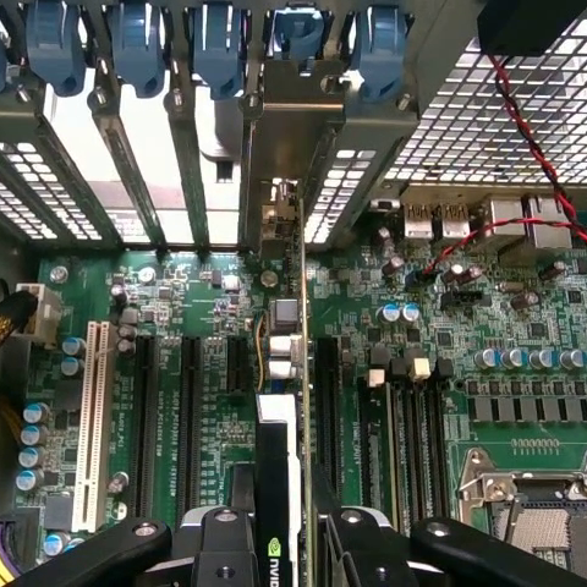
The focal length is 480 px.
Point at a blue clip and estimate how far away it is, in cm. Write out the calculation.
Pixel: (219, 44)
Opposite edges: (192, 51), (241, 51)
Apparent span = 241 - 192 = 49 px
True span ~ 1.2 cm
Distance = focal length * true span / apparent span = 480 * 1.2 / 49 = 11.8 cm
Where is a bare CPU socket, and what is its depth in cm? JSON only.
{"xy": [549, 519], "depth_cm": 20.7}
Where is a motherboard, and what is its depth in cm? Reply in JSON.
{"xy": [462, 318], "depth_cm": 22.9}
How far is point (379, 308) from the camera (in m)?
0.23
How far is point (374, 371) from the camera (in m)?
0.20
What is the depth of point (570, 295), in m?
0.23
